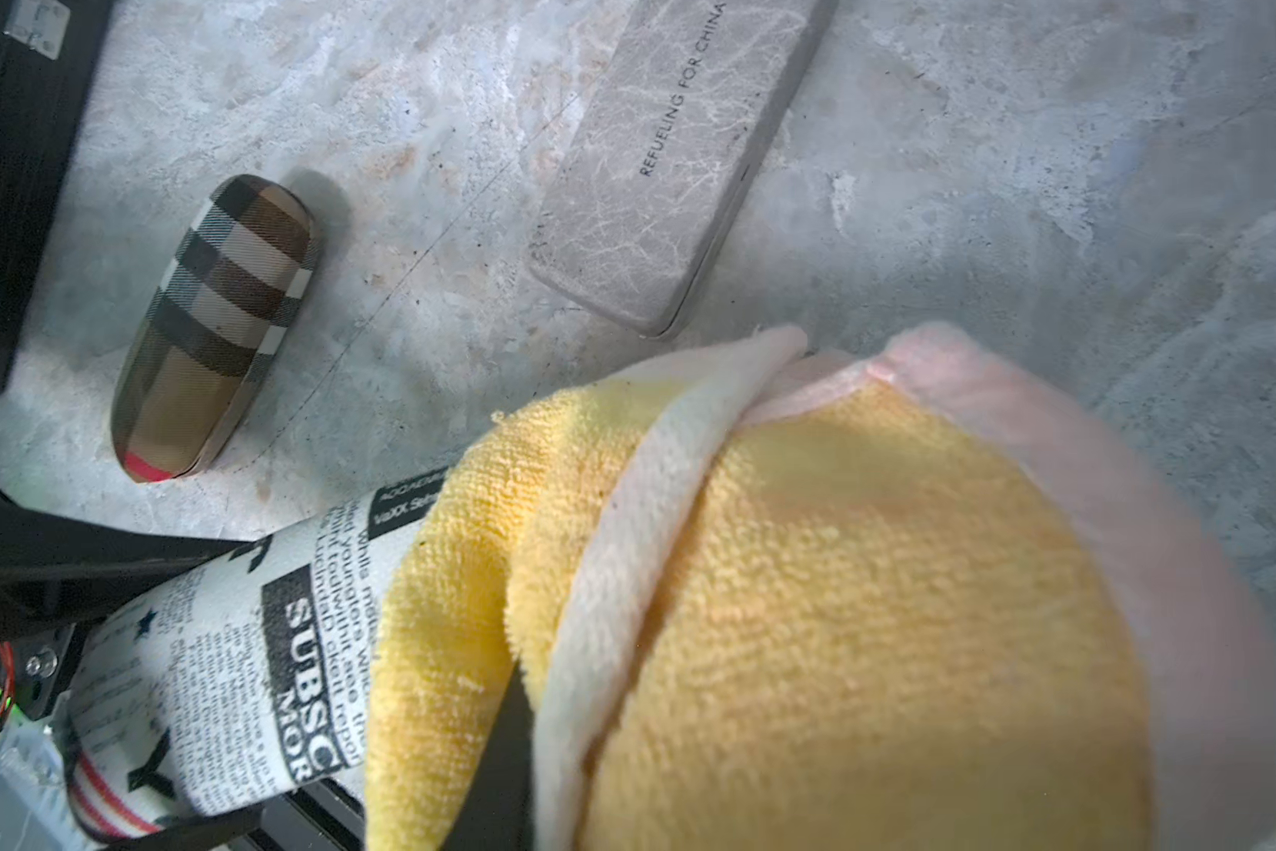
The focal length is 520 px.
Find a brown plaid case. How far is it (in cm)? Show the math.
Pixel: (234, 281)
Opposite edges: (140, 482), (281, 186)
Apparent size = sqrt((281 - 140)^2 + (482 - 186)^2) = 328 px
Actual size: about 16.7 cm
Distance from the camera = focal length * actual size / apparent size = 520 * 16.7 / 328 = 26.5 cm
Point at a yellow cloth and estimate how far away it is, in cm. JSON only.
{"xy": [907, 628], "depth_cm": 6.7}
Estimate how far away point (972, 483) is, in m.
0.075
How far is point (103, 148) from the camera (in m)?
0.355
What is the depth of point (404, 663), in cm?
9.0
